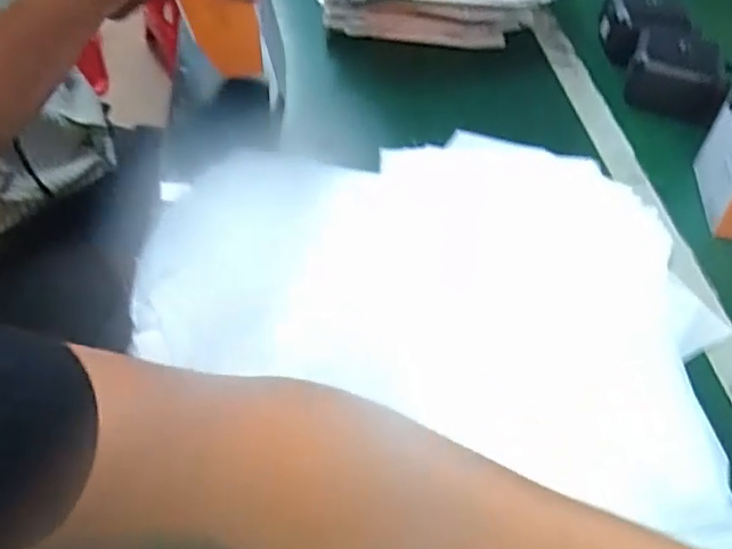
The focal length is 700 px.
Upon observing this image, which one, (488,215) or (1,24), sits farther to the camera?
(488,215)

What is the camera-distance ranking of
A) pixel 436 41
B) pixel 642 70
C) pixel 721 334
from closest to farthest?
pixel 721 334, pixel 642 70, pixel 436 41

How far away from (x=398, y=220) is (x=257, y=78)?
0.696 feet

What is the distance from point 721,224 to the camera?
0.579 m

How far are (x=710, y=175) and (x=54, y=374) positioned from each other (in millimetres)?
556

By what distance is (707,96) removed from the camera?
656 millimetres

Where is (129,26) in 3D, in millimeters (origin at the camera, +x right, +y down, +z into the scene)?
(-740, -783, 2261)

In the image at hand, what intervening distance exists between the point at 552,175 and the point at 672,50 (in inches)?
8.32

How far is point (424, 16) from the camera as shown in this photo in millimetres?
752

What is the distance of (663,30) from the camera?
28.98 inches

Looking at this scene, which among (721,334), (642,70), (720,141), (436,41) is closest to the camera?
(721,334)

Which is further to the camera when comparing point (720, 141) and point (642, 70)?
point (642, 70)

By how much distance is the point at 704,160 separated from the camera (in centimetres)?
62.2

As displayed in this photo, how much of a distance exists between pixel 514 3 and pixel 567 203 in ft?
0.756

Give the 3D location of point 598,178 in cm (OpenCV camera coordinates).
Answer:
(21.1, -8.7, 61.9)

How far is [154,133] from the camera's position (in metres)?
1.004

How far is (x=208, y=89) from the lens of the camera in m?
0.734

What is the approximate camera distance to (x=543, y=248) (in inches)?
25.23

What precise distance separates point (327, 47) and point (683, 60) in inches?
15.32

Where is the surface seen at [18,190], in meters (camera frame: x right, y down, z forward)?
(-0.347, -0.084, 0.728)

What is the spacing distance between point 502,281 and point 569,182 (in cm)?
11.2

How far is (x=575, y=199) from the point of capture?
0.624 m

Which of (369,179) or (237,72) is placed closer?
(369,179)
